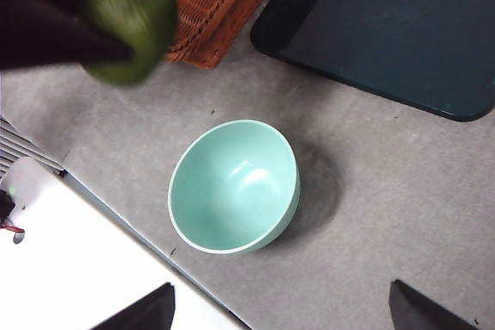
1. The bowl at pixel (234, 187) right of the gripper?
nope
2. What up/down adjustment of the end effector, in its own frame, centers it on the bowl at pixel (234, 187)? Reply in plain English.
You'd move 54 millimeters down.
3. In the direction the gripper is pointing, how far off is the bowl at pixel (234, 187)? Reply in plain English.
Around 255 millimeters to go.
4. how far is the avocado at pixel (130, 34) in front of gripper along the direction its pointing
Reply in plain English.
90 millimeters forward.
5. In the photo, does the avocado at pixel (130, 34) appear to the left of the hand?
yep
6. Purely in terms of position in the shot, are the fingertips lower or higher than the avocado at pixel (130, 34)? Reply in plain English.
The fingertips are lower in the shot.
